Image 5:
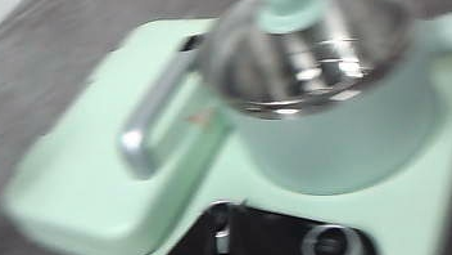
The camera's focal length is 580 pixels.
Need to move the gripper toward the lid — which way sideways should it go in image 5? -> right
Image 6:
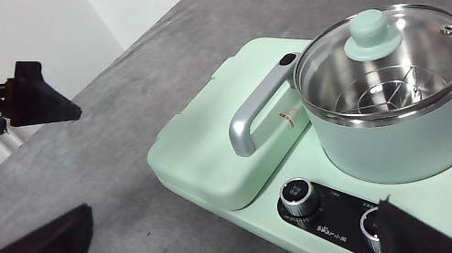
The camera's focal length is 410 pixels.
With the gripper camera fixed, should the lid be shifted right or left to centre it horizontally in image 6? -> left
